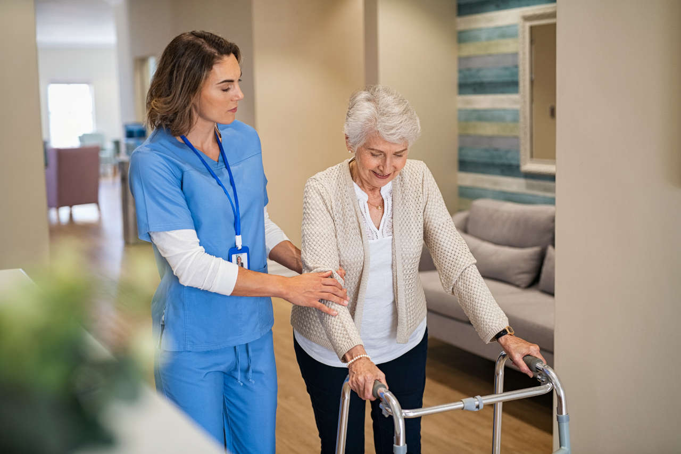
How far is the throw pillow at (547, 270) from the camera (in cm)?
388.5
